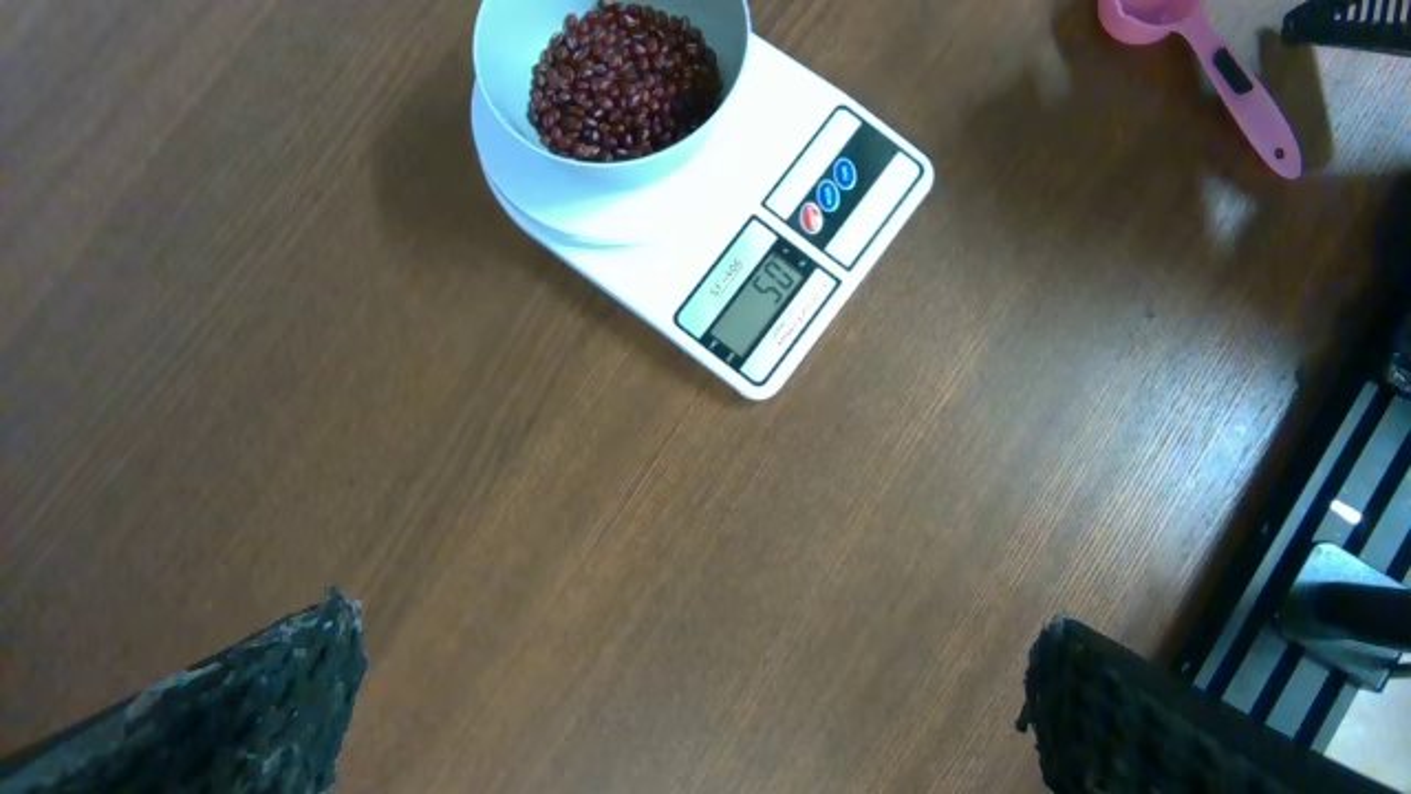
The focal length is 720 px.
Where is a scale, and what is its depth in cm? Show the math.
Pixel: (733, 250)
Endpoints: (593, 284), (771, 45)
Size in the image = √((771 − 593)² + (284 − 45)²) = 298 px
Actual size ≈ 15.5 cm
Depth = focal length × actual size / size in the image = 720 × 15.5 / 298 = 37.4 cm
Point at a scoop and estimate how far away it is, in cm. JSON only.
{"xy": [1251, 100], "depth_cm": 35.3}
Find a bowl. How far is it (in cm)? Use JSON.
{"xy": [508, 67], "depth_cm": 32.9}
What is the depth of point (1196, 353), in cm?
35.5
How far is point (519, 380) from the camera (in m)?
0.373
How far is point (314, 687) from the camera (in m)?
0.083
